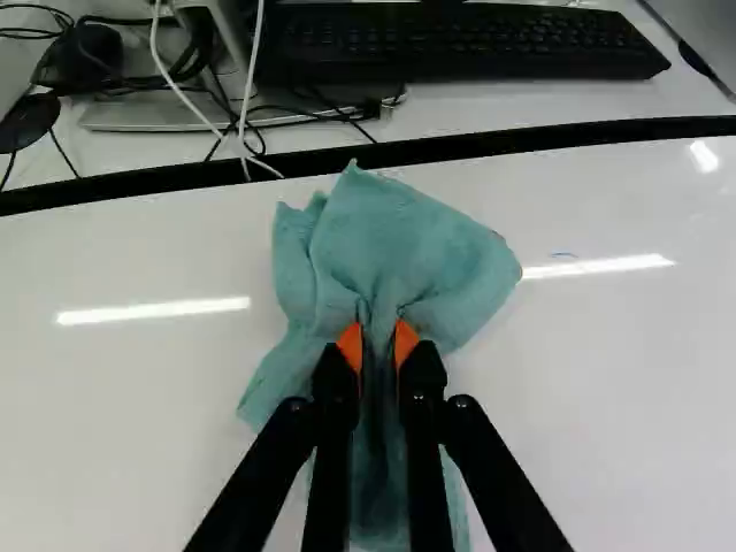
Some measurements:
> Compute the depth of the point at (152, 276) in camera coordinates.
Seen from the camera, the point at (152, 276) lies at a depth of 230 mm.
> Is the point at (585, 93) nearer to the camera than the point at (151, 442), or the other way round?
Out of the point at (151, 442) and the point at (585, 93), closest to the camera is the point at (151, 442).
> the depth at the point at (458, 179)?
The point at (458, 179) lies at roughly 264 mm from the camera.
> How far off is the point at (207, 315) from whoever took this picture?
Along the camera's viewing axis, the point at (207, 315) is 220 mm out.
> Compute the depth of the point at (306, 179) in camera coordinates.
In camera coordinates, the point at (306, 179) has a depth of 265 mm.
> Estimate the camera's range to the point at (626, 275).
As far as I can tell, the point at (626, 275) is 231 mm from the camera.
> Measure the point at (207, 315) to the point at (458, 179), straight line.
The direct distance between the point at (207, 315) and the point at (458, 179) works out to 252 mm.
